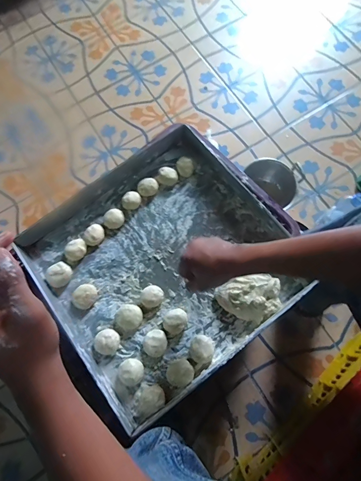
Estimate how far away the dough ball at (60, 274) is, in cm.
64.7
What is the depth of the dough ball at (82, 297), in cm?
62.6
